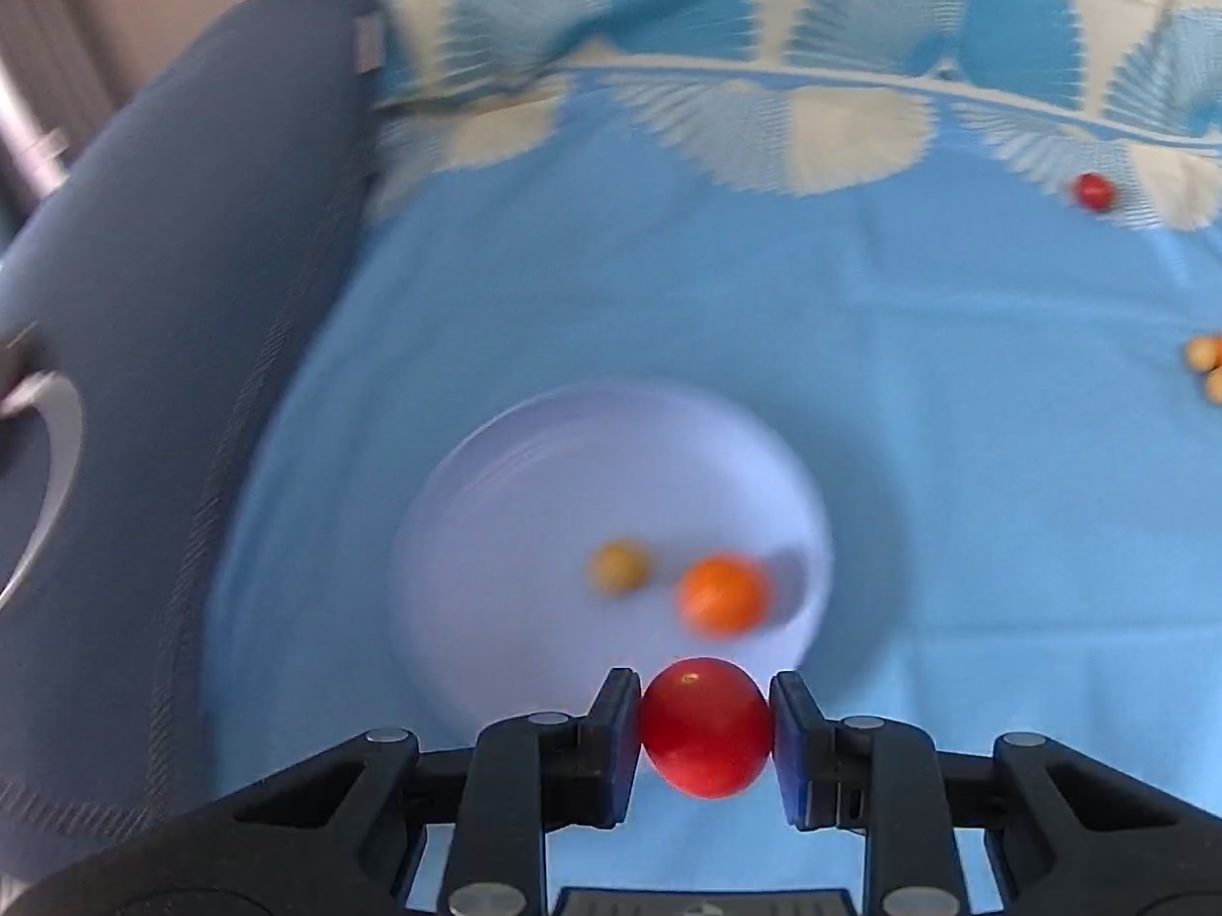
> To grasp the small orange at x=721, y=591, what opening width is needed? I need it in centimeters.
roughly 4 cm
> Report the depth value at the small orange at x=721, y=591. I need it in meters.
Somewhere near 0.32 m.
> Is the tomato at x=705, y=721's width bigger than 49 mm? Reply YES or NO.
NO
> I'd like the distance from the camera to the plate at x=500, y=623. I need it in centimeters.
About 33 cm from the camera.
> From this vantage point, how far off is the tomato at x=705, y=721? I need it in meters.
Somewhere near 0.13 m.
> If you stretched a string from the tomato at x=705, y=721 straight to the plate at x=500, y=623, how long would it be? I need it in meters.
Roughly 0.23 m.
